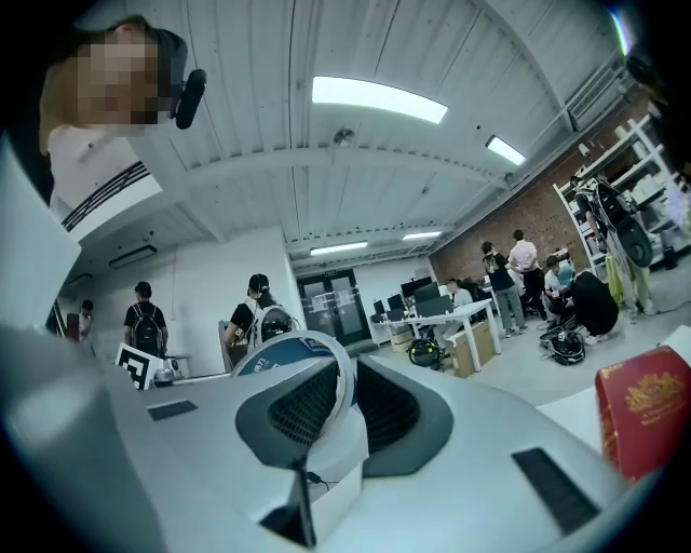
**Point x=316, y=248 is how far from the camera?**
9.9 ft

**What depth does the camera see point x=425, y=331 at?**
9.4 ft

**what depth is point x=449, y=198 at**
10.2 ft

**How far away from the viewer does point x=405, y=302 sit?**
9.9 ft

**Depth reading at point x=374, y=176?**
7.3 ft

**What's the depth to point x=368, y=255?**
14.9 ft

